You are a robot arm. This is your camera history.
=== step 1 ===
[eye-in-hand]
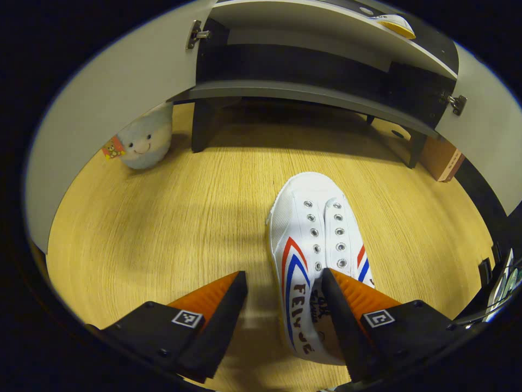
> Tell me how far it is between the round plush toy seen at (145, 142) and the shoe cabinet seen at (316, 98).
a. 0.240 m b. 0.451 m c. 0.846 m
a.
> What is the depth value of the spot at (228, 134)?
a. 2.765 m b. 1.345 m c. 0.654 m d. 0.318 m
d.
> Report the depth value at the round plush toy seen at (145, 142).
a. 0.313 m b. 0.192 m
b.
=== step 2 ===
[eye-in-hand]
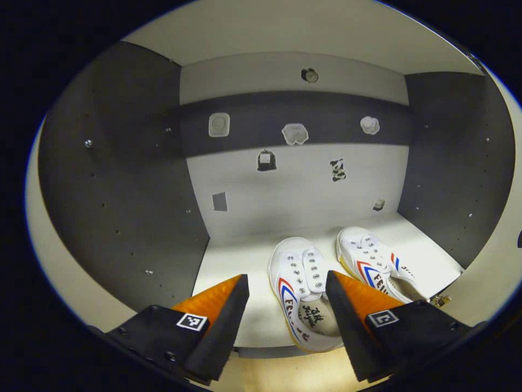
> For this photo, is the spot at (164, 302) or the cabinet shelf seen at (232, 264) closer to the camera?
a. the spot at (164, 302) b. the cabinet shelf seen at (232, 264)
a.
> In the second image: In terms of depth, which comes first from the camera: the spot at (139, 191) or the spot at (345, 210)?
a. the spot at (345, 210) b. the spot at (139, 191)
b.
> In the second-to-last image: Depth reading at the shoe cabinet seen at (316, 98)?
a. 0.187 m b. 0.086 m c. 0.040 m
a.
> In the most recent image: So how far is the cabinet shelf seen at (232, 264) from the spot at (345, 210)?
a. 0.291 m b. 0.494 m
a.
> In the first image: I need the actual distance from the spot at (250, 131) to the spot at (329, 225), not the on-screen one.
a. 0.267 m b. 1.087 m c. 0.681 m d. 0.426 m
a.
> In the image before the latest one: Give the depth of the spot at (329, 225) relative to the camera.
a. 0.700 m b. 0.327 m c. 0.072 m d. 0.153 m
d.
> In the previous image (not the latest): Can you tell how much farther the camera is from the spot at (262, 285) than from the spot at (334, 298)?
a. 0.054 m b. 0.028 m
a.
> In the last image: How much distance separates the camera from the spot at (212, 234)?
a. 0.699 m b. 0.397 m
b.
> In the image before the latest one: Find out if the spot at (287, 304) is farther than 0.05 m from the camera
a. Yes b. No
a.
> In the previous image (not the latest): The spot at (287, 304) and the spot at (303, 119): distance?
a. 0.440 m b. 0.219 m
a.
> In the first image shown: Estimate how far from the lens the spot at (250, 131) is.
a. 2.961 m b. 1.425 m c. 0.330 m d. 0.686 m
c.
